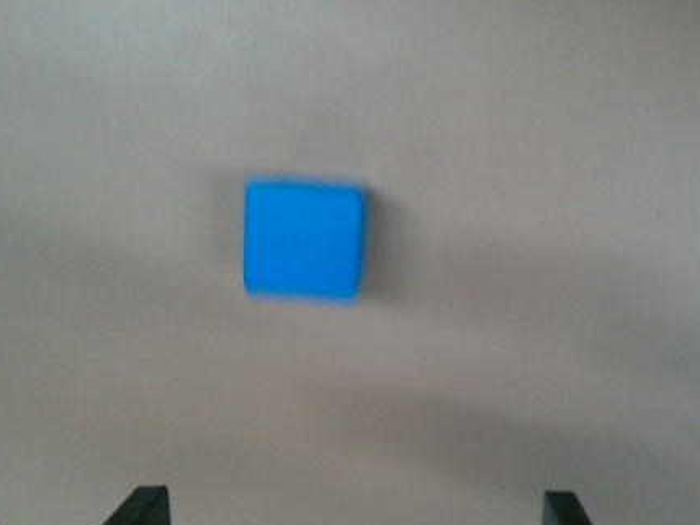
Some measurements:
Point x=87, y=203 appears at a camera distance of 33.2 cm.
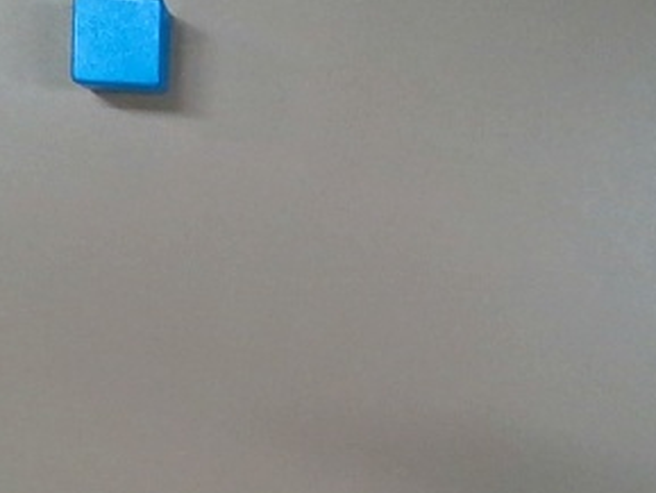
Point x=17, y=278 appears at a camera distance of 53.7 cm.
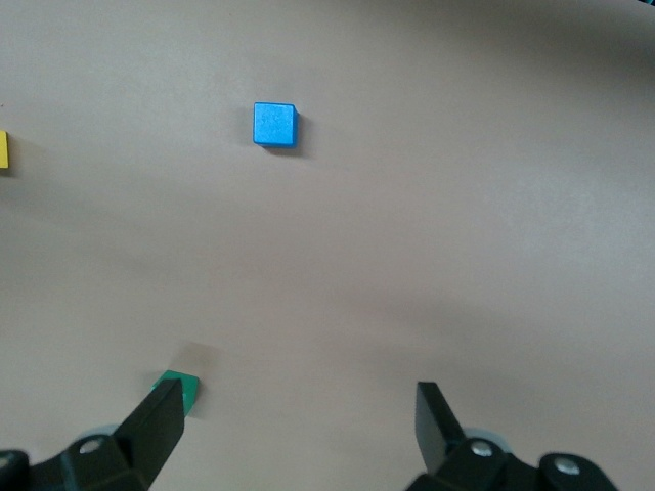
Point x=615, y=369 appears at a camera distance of 57.5 cm.
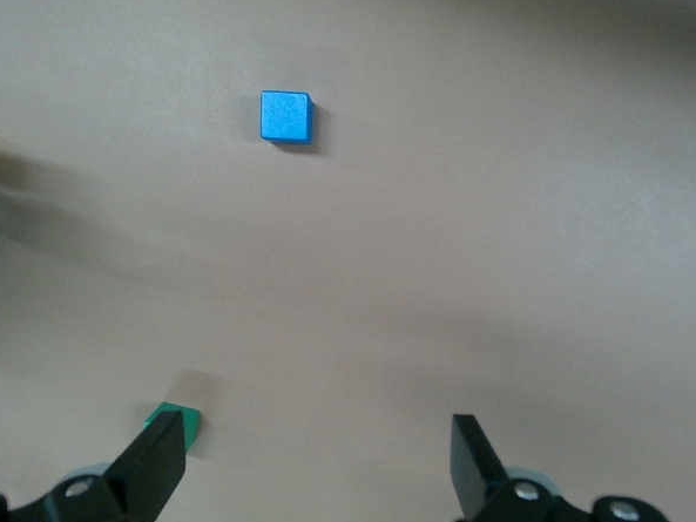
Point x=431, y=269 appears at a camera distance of 54.4 cm.
